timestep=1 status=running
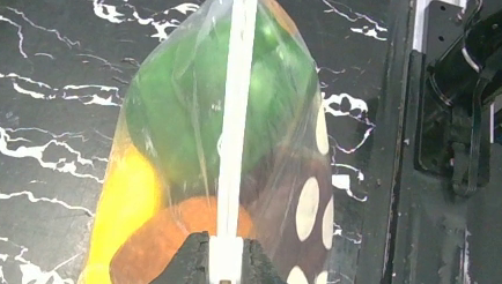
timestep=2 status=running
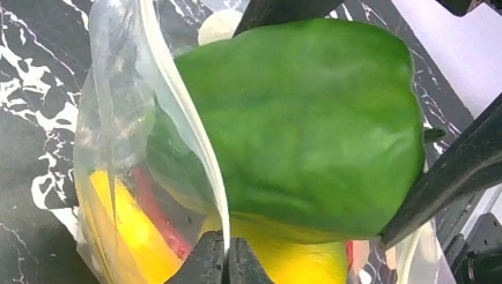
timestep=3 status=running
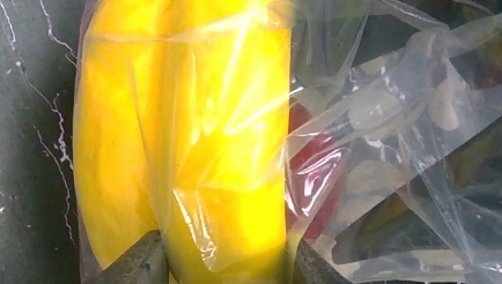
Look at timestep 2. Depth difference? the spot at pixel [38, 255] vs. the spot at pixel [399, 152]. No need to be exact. 0.12 meters
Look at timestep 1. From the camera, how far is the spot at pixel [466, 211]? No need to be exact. 0.45 meters
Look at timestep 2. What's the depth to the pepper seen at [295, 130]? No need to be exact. 0.14 meters
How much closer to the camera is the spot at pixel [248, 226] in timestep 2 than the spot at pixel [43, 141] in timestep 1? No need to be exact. 0.23 meters
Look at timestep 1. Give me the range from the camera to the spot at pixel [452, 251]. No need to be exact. 0.43 meters
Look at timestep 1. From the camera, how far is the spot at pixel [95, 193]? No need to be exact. 0.38 meters
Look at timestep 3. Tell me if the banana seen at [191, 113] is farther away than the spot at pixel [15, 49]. no
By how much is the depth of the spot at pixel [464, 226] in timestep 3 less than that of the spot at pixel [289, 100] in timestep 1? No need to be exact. 0.06 meters
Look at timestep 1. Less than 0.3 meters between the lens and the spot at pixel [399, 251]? no
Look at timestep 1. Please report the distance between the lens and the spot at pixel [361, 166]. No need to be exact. 0.44 meters
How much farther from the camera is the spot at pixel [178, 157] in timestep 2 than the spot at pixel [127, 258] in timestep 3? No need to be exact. 0.03 meters
